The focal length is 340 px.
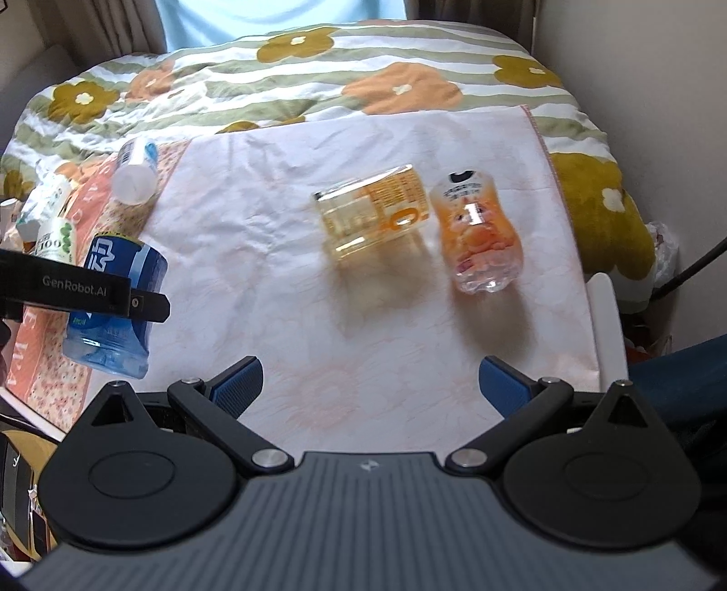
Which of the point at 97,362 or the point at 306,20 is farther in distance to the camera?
the point at 306,20

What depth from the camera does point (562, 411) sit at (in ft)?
0.238

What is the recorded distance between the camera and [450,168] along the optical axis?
1.078ft

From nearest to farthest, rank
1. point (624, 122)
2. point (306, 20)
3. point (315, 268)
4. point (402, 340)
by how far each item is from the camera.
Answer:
point (402, 340), point (315, 268), point (624, 122), point (306, 20)

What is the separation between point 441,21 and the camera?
98.2 cm

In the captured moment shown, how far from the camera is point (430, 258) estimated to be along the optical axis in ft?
0.920

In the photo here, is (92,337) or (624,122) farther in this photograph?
(624,122)

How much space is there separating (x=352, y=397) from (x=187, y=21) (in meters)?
1.793

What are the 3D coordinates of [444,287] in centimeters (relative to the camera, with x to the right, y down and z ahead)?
(6.1, 0.4, 26.6)

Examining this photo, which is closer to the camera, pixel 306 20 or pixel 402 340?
pixel 402 340

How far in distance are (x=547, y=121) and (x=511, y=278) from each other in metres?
0.533

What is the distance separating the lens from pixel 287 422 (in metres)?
0.224

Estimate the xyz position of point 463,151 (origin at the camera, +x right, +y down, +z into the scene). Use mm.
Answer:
(105, -144, 341)

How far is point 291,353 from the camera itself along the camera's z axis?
24.9 centimetres

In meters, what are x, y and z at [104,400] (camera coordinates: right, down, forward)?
(-0.071, 0.032, 0.067)

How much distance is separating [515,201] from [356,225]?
0.543 ft

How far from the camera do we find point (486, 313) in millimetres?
253

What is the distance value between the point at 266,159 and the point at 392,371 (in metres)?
0.271

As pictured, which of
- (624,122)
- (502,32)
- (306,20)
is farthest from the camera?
(306,20)

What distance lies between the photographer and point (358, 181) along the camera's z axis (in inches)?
9.86

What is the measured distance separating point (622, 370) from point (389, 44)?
1.030 metres

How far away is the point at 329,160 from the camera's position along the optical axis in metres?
0.347

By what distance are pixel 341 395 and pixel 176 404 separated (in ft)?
0.551
